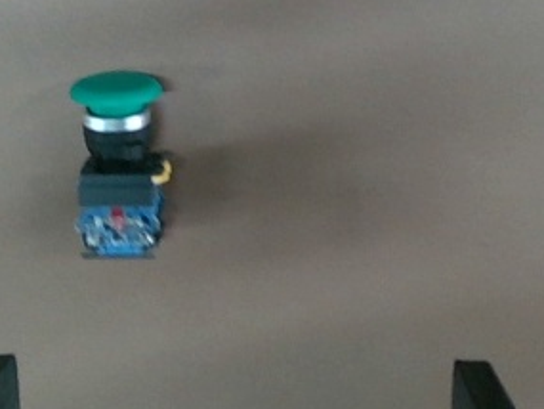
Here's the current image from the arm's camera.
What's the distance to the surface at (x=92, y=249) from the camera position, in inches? 13.3 in, roughly.
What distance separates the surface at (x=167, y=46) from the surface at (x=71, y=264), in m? Somewhere around 0.118 m.
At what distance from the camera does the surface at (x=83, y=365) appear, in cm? Its depth is about 38.9 cm.
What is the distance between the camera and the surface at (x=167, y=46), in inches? Around 13.0 in.
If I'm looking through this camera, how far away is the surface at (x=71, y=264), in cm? It's 36.9 cm away.
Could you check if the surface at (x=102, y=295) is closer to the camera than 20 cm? No
